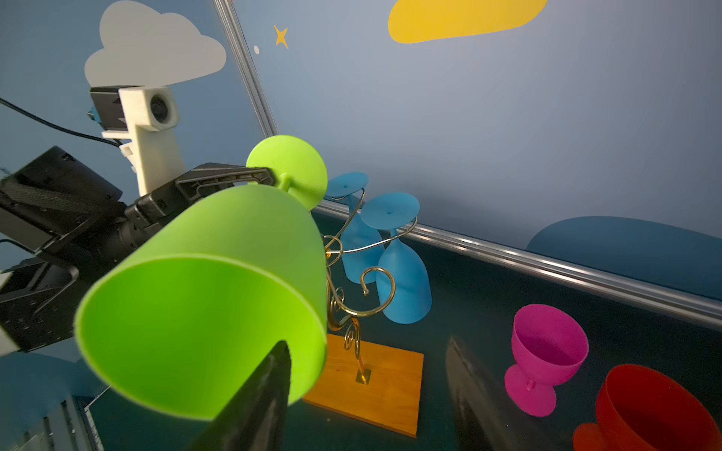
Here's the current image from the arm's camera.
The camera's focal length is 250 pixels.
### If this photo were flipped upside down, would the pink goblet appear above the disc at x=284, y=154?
yes

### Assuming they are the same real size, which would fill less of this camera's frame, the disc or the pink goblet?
the pink goblet

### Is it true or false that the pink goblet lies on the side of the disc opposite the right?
false

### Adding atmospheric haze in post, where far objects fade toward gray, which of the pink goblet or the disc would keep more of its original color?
the disc

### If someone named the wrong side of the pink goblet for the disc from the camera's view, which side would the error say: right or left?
right

